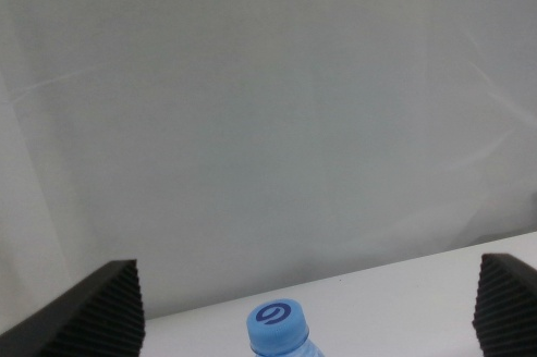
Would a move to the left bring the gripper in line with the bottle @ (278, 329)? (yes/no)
Yes
